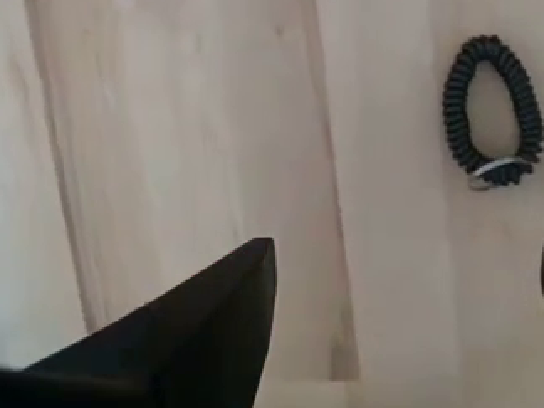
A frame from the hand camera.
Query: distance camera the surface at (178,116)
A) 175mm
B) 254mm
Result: B
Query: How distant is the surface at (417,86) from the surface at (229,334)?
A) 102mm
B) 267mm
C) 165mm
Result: C
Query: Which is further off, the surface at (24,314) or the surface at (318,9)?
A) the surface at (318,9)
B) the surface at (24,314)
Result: B
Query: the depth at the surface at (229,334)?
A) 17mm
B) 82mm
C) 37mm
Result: B
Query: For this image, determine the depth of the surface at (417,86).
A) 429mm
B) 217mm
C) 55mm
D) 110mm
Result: B
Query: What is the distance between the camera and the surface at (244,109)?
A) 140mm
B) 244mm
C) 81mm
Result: B
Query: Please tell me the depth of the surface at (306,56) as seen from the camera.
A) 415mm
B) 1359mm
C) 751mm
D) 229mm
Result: D
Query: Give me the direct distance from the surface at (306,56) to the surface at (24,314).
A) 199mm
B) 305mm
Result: A
